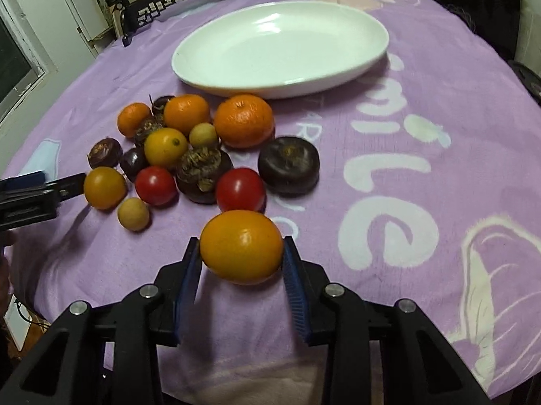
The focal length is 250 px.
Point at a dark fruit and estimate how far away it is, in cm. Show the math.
Location: (287, 160)
Edges: (257, 165), (319, 165)
Span in the image = 319 - 257 = 62 px
True span: about 3.9 cm
Distance from the camera = focal length * true span / span in the image = 250 * 3.9 / 62 = 15.7 cm
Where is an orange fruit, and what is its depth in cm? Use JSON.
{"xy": [241, 244], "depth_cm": 10.0}
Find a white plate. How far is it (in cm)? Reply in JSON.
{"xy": [281, 49], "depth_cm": 26.7}
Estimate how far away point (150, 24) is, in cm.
55.9
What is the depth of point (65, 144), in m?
0.280
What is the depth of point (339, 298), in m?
0.070
